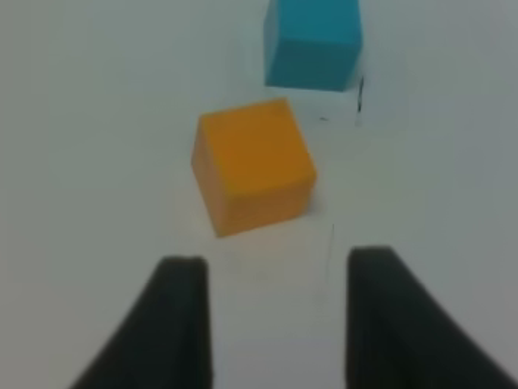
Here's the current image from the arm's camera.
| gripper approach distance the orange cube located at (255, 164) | 0.227 m |
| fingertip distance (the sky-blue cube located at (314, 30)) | 0.302 m |
